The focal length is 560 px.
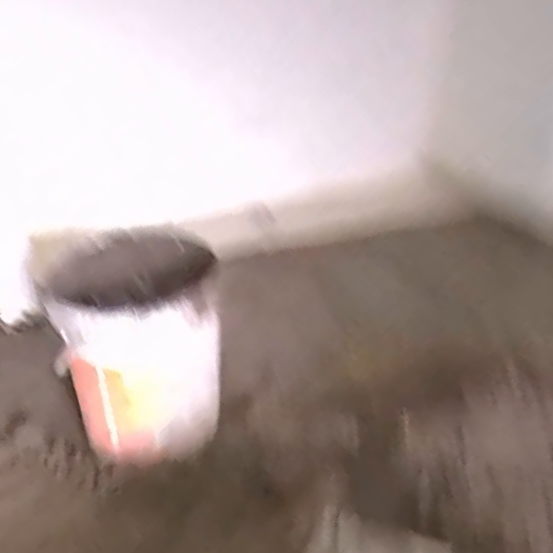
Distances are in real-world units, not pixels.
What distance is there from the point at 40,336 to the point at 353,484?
0.86 meters

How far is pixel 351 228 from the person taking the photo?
5.636 feet

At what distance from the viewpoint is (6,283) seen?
54.00 inches

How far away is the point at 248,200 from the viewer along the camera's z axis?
177.3 cm

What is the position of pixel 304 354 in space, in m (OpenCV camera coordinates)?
(0.068, 0.186, 1.346)

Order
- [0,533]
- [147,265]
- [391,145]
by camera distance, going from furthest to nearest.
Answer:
[391,145] > [147,265] > [0,533]

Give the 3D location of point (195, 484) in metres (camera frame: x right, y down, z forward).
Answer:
(-0.146, 0.373, 1.012)

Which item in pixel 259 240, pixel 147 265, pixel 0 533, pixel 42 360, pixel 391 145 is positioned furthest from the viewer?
pixel 259 240

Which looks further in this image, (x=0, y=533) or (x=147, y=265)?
(x=147, y=265)

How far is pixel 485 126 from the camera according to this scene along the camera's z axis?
1.16 metres

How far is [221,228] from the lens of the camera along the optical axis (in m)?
1.76

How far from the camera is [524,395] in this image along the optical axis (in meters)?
0.95

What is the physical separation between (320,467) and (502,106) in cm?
74.4

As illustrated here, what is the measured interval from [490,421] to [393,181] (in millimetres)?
849

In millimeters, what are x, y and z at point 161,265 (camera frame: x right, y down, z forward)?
(-222, -21, 1076)

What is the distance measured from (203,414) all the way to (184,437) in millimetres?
52

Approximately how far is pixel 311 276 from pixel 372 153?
0.39m

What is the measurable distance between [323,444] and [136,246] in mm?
522

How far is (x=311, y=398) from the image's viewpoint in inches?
46.91

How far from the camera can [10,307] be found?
1.34 meters

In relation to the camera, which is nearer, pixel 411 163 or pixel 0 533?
pixel 0 533

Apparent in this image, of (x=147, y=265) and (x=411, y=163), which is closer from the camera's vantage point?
(x=147, y=265)

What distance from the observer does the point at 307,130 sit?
1551 mm
